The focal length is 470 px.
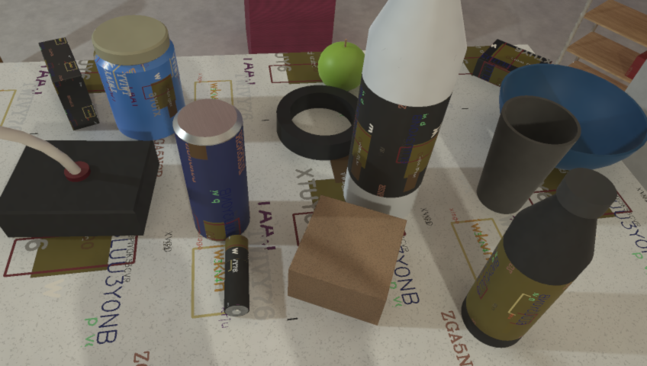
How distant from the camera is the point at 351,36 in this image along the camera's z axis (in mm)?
2258

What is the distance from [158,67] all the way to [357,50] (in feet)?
0.788

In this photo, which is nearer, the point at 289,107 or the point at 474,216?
the point at 474,216

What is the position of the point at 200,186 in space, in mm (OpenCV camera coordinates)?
(-101, 3, 384)

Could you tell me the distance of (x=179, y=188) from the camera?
486 millimetres

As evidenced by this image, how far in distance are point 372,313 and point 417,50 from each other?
0.210 meters

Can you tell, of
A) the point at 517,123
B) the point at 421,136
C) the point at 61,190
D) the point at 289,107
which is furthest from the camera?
the point at 289,107

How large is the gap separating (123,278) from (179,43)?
1.911 m

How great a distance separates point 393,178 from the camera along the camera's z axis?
16.74 inches

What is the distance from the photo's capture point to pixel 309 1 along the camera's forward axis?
1639 millimetres

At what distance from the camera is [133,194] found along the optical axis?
42.9 cm

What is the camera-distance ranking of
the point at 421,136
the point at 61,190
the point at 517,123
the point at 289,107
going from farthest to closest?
the point at 289,107 > the point at 517,123 > the point at 61,190 > the point at 421,136

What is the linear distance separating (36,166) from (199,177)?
184 millimetres

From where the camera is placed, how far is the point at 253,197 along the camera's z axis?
1.594ft

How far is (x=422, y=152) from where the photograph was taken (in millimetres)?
408

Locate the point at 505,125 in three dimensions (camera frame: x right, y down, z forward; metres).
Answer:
(0.164, -0.052, 0.425)

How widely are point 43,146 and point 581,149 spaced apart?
565 mm

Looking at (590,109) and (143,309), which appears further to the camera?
(590,109)

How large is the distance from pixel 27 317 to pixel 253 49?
1489 millimetres

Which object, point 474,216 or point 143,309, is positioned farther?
point 474,216

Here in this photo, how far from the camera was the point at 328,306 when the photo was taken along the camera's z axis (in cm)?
40.3

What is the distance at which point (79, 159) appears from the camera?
0.452 meters

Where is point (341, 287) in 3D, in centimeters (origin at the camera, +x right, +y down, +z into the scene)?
(1.4, 8.3, 37.5)
